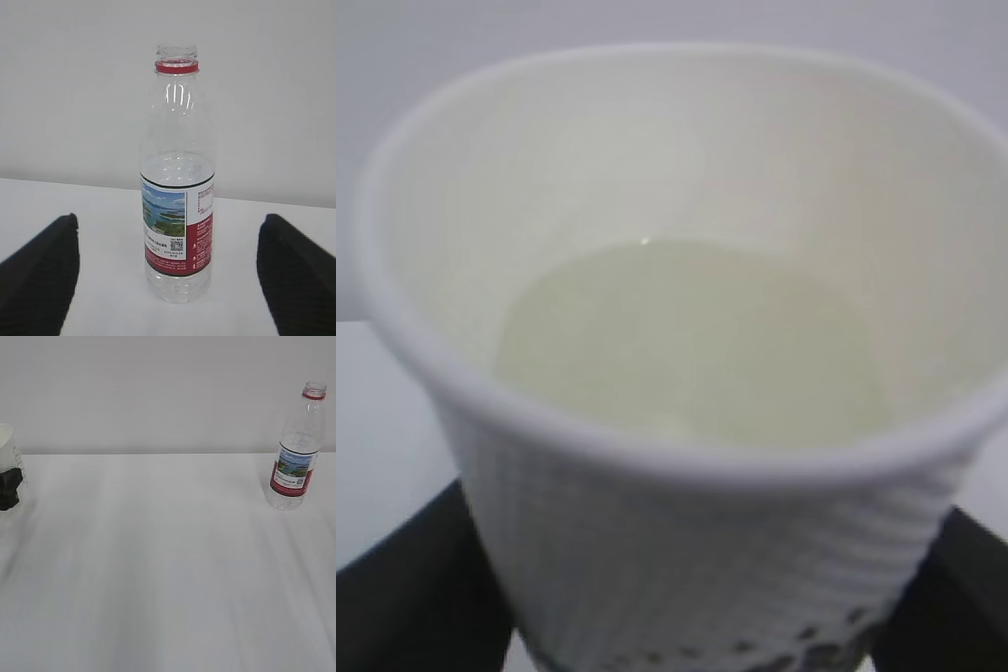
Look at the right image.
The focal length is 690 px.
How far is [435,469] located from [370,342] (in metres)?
0.078

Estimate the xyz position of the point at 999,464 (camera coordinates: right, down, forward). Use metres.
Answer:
(0.119, 0.046, 0.253)

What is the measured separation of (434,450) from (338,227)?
10.5 cm

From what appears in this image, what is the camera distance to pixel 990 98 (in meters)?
0.285

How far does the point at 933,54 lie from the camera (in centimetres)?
26.9

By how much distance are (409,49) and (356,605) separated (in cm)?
21.7

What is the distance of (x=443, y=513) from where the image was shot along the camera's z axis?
0.087 metres

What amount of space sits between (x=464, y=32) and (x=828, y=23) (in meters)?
0.131

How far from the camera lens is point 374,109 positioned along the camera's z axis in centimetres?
24.8

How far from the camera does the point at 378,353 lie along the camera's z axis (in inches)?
10.78

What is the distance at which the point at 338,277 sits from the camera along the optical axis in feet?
0.955

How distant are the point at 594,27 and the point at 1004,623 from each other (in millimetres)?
230

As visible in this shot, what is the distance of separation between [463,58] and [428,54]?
0.037 feet

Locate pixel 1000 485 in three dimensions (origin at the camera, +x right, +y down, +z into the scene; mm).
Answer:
(115, 52, 245)

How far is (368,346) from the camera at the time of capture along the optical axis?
27.7 centimetres

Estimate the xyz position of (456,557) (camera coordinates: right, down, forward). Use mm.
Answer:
(-25, 26, 81)

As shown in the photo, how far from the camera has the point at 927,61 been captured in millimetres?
270

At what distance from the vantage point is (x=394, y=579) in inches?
2.93
